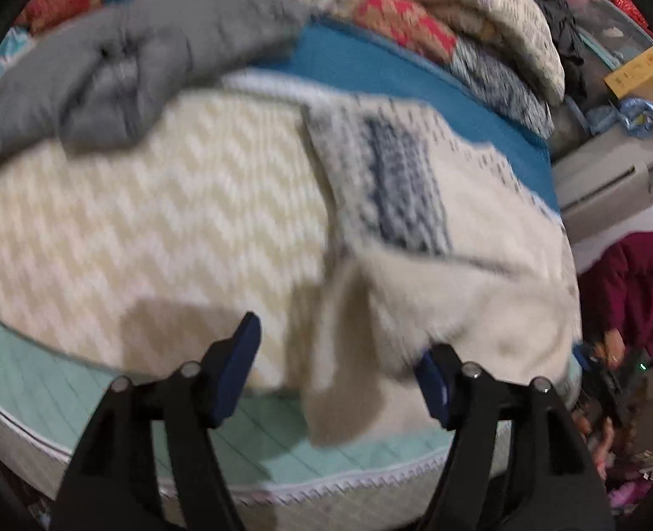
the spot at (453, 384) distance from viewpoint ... 7 cm
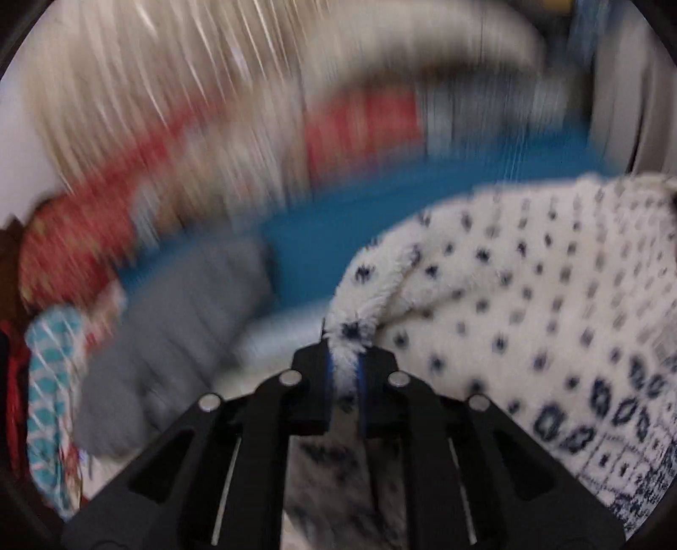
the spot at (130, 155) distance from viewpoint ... 57 cm
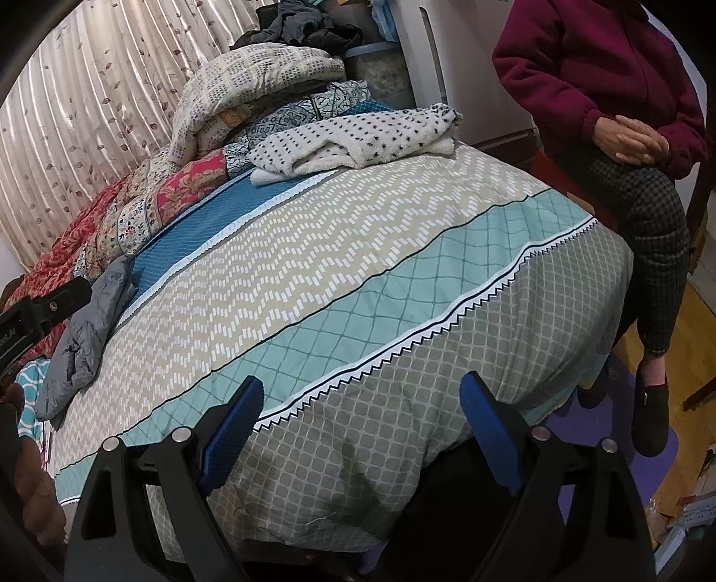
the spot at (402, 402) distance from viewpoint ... 20 cm
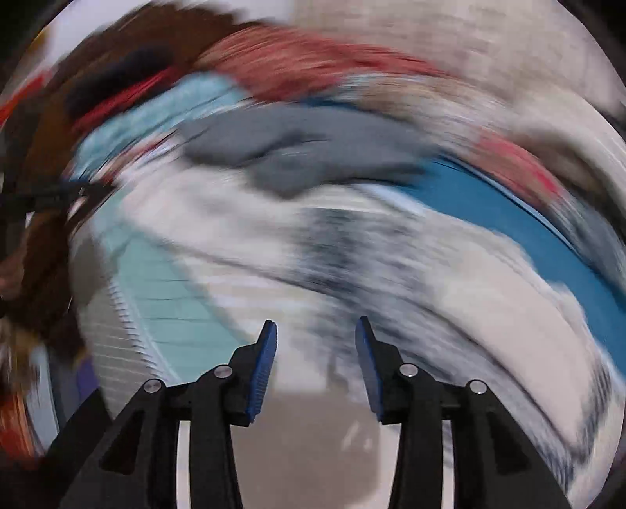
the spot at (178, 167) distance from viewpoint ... 40 cm
